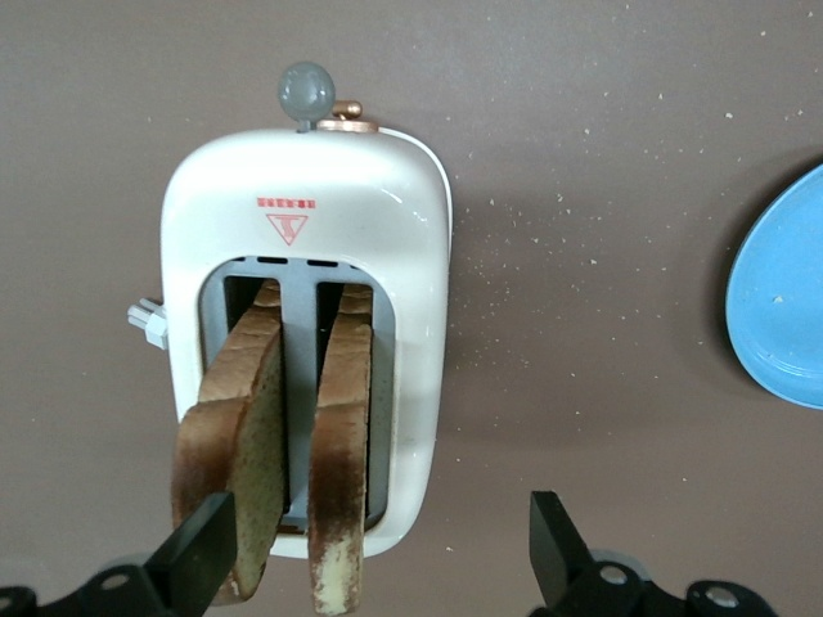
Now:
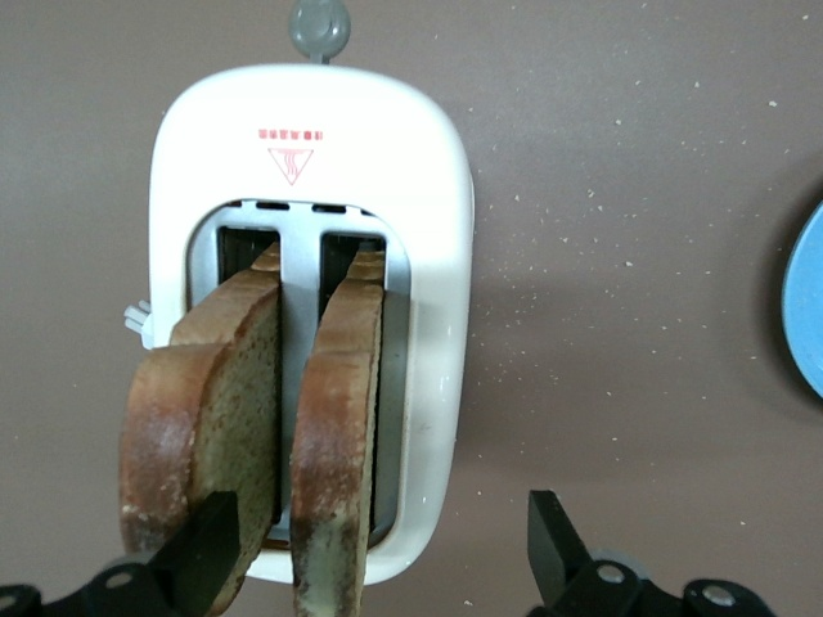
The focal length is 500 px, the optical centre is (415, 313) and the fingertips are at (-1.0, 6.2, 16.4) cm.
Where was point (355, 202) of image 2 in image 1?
[345, 259]
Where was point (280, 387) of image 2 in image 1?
[285, 405]
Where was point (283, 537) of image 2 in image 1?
[294, 524]
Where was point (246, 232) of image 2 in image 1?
[249, 278]
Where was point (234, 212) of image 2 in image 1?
[238, 265]
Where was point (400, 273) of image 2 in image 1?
[386, 316]
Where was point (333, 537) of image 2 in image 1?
[341, 554]
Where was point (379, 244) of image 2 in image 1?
[367, 285]
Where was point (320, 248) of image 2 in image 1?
[316, 294]
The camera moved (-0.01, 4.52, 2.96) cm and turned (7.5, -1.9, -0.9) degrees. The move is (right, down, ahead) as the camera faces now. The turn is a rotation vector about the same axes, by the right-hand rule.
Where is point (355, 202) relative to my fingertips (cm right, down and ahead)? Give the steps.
Same point in image 1: (345, 259)
Lens distortion: small
Corrected for the turn = (345, 259) rotated by (-7.5, 1.9, 0.9) degrees = (363, 324)
Shift in y = 324 − 202 = 122 px
Pixels from centre = 324 − 313 = 11 px
Depth = (focal length × move down − pixels from centre × move ahead) ÷ shift = (500 × 4.52 − 11 × 2.96) ÷ 122 = (2260 − 32.56) ÷ 122 = 2227.44 ÷ 122 = 18.3 cm
Right of the camera = (x − centre x) × depth ÷ focal length = (355 − 415) × 18.3 ÷ 500 = -2.2 cm
Down from the camera = (y − centre y) × depth ÷ focal length = (202 − 313) × 18.3 ÷ 500 = -4.1 cm
From the fingertips = (right, down, depth) − fingertips = (-2.2, -4.1, 18.3) − (-1.0, 6.2, 16.4) = (-1.2, -10.3, 1.9) cm
Between the fingers? no
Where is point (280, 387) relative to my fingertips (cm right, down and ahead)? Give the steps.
Same point in image 1: (285, 405)
Lens distortion: small
Corrected for the turn = (285, 405) rotated by (-7.5, 1.9, 0.9) degrees = (297, 472)
Shift in y = 472 − 387 = 85 px
Pixels from centre = 472 − 313 = 159 px
Depth = (focal length × move down − pixels from centre × move ahead) ÷ shift = (500 × 4.52 − 159 × 2.96) ÷ 85 = (2260 − 470.64) ÷ 85 = 1789.36 ÷ 85 = 21.1 cm
Right of the camera = (x − centre x) × depth ÷ focal length = (280 − 415) × 21.1 ÷ 500 = -5.7 cm
Down from the camera = (y − centre y) × depth ÷ focal length = (387 − 313) × 21.1 ÷ 500 = 3.1 cm
From the fingertips = (right, down, depth) − fingertips = (-5.7, 3.1, 21.1) − (-1.0, 6.2, 16.4) = (-4.7, -3.1, 4.7) cm
Between the fingers? no
